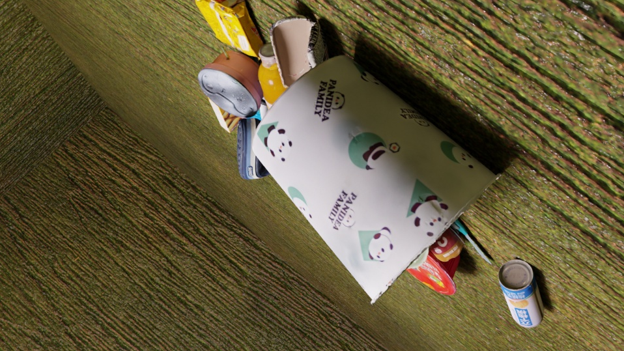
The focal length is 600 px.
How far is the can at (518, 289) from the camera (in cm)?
94.8
